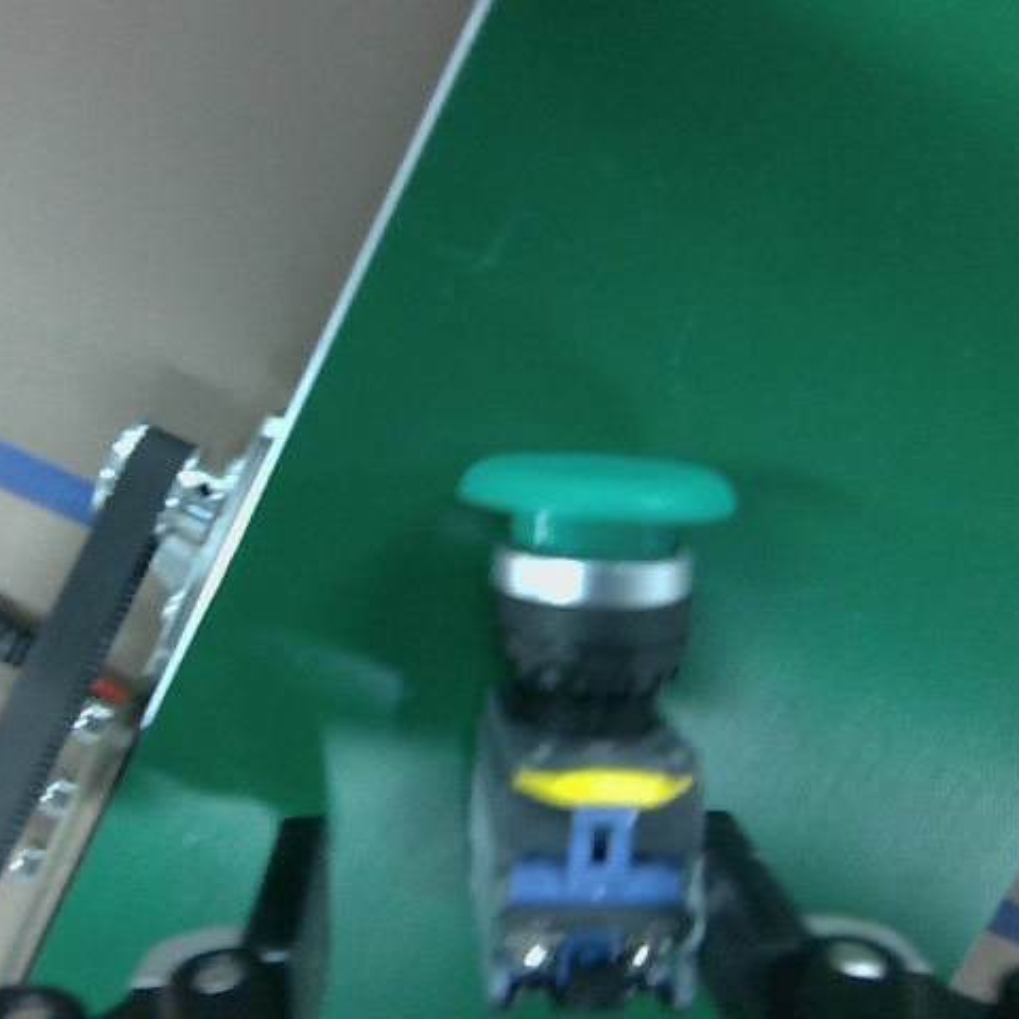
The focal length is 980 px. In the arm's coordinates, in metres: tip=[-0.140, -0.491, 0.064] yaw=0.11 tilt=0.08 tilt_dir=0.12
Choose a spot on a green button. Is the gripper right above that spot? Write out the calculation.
Green button: at (574, 504)
Going straight down, the gripper lands at: (496, 848)
Offset right in the picture ≈ 0.011 m
Offset up in the picture ≈ 0.059 m
Picture right, in the arm's axes = (cos(yaw), sin(yaw)) = (cos(0.11), sin(0.11)) = (0.994, 0.110)
Picture up, in the arm's axes = (-sin(yaw), cos(yaw)) = (-0.110, 0.994)
Move = offset right × picture right + offset up × picture up = 0.011 × (0.994, 0.110) + 0.059 × (-0.110, 0.994) = (0.004, 0.060) m
Target = tip + move = (-0.140, -0.491) + (0.004, 0.060) = (-0.136, -0.431) m
Distance to move = √(0.004² + 0.060²) = 0.060 m
Lined up (within 0.02 m)? 0.060 ≥ 0.02, so no
